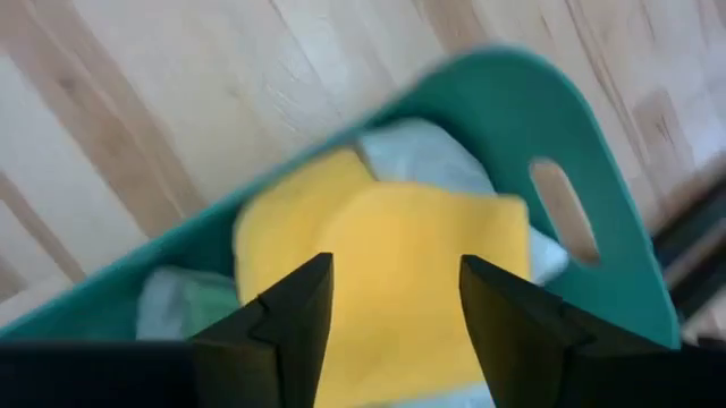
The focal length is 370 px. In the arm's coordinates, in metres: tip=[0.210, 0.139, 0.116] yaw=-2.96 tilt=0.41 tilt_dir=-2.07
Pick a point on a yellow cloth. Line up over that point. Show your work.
Yellow cloth: at (386, 238)
Spot straight below the gripper: (355, 244)
Gap right in the image ≈ 0.014 m
Gap up in the image ≈ 0.001 m
Image right, in the arm's axes = (cos(yaw), sin(yaw)) = (cos(-2.96), sin(-2.96)) = (-0.984, -0.181)
Image up, in the arm's axes = (-sin(yaw), cos(yaw)) = (0.181, -0.984)
Move = gap right · image right + gap up · image up = 0.014 · (-0.984, -0.181) + 0.001 · (0.181, -0.984) = (-0.014, -0.004) m
Goal = tip + move = (0.210, 0.139) + (-0.014, -0.004) = (0.196, 0.135) m
Distance to move = √((-0.014)² + (-0.004)²) = 0.015 m
Lined up already (within 0.02 m)? 0.015 < 0.02, so yes
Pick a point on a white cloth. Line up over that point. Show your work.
White cloth: at (422, 153)
Spot straight below the gripper: (355, 244)
Gap right in the image ≈ 0.037 m
Gap up in the image ≈ 0.040 m
Image right, in the arm's axes = (cos(yaw), sin(yaw)) = (cos(-2.96), sin(-2.96)) = (-0.984, -0.181)
Image up, in the arm's axes = (-sin(yaw), cos(yaw)) = (0.181, -0.984)
Move = gap right · image right + gap up · image up = 0.037 · (-0.984, -0.181) + 0.040 · (0.181, -0.984) = (-0.029, -0.046) m
Goal = tip + move = (0.210, 0.139) + (-0.029, -0.046) = (0.181, 0.093) m
Distance to move = √((-0.029)² + (-0.046)²) = 0.054 m
Lined up already (within 0.02 m)? 0.054 ≥ 0.02, so no
